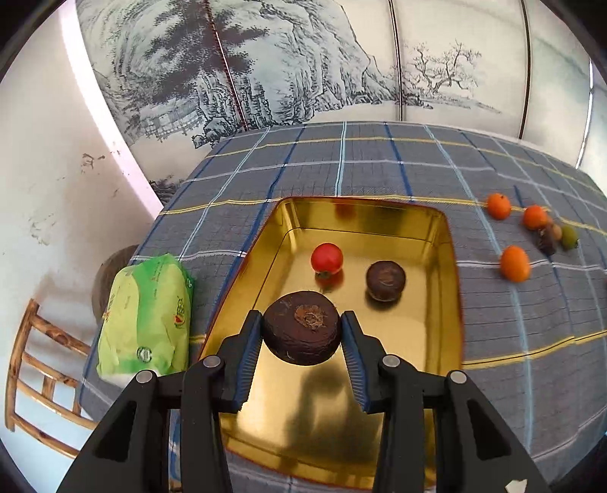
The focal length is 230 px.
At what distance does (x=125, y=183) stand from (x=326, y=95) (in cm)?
85.6

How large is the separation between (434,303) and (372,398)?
167 millimetres

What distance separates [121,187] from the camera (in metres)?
0.73

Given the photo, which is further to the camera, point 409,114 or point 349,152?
point 409,114

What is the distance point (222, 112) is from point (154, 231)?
48.4cm

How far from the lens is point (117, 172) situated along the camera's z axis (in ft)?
2.28

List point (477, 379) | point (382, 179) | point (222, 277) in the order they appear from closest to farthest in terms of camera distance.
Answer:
1. point (477, 379)
2. point (222, 277)
3. point (382, 179)

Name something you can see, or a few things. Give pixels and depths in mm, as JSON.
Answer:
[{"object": "dark brown fruit", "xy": [301, 328], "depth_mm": 101}, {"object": "green packet", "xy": [146, 314], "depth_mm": 172}, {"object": "plaid cloth", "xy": [342, 166], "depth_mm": 371}, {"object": "gold tin", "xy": [450, 264], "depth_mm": 171}]

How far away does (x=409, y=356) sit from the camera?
0.17m

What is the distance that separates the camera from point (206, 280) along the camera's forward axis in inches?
9.97

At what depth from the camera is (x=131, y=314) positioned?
0.545ft

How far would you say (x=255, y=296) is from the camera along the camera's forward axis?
22.5 centimetres

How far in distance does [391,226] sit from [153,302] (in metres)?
0.25

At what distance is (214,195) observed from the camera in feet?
1.26

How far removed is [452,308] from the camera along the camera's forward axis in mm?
152

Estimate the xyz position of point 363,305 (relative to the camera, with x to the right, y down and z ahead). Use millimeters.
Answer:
(57, 44, 208)

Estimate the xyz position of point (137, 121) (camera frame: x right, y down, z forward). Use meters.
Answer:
(-0.595, -0.492, 0.579)

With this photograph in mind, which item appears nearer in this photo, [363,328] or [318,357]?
[318,357]
